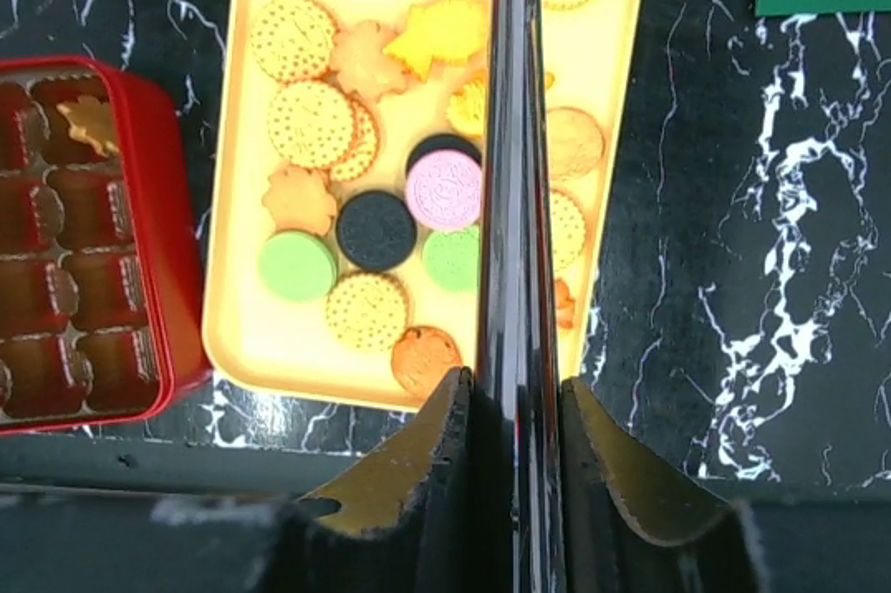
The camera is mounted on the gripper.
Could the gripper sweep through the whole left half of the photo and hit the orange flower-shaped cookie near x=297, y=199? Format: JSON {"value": "yes"}
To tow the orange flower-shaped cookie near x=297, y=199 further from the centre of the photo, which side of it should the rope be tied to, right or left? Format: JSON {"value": "left"}
